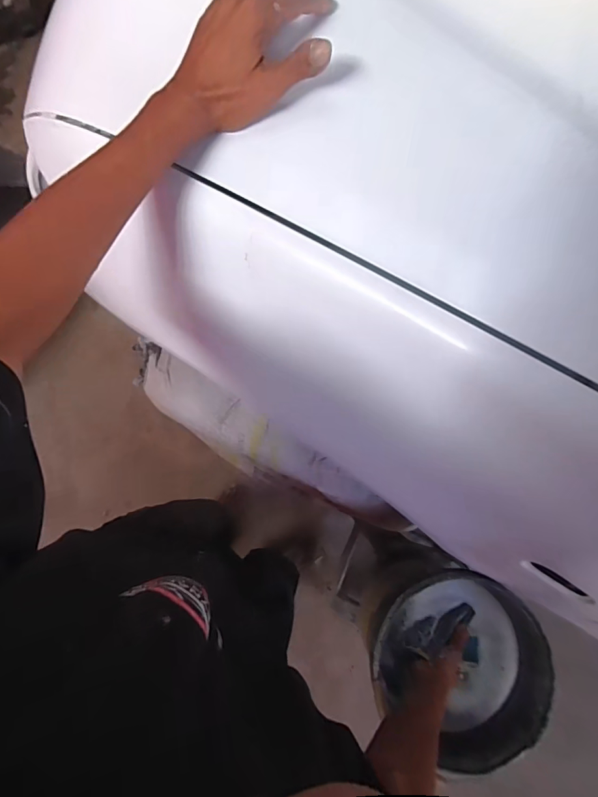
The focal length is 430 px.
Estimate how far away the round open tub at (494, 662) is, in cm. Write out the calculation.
Endpoints: (462, 569), (462, 775)
Physical size ≈ 37.2 cm
Apparent size = 775 − 569 = 206 px
Distance from the camera = focal length × physical size / apparent size = 430 × 37.2 / 206 = 77.7 cm
